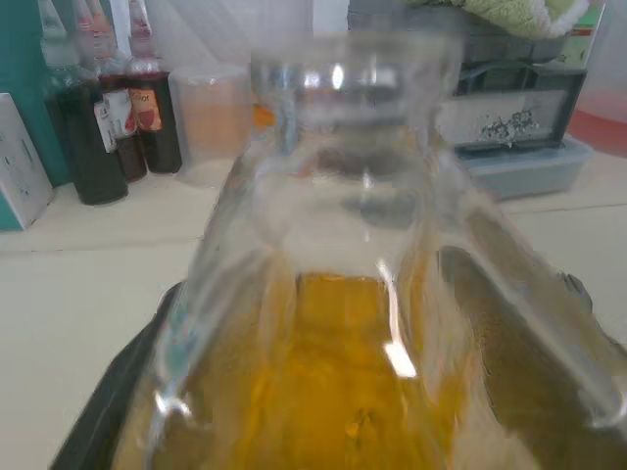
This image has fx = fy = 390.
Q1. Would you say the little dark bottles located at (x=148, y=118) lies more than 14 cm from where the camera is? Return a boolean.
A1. True

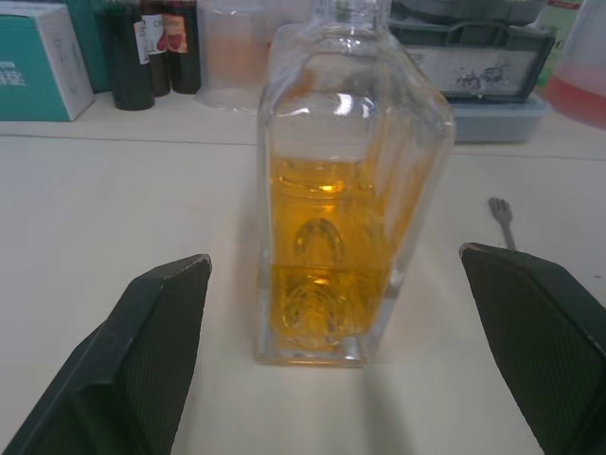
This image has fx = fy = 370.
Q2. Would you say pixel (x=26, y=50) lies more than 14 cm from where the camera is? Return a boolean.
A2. True

